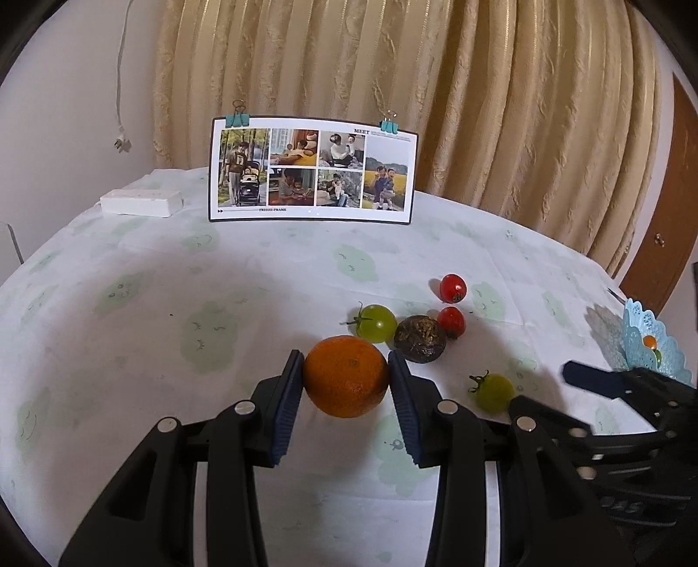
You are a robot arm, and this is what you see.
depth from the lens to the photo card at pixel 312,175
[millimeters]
338 mm.
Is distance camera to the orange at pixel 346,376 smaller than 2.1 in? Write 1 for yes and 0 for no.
0
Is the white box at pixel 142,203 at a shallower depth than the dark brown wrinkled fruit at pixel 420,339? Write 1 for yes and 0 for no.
0
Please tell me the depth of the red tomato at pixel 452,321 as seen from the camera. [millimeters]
It's 208 mm away.
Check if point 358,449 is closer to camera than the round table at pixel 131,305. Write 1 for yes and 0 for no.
1
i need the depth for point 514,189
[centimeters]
Roughly 81.5 cm.
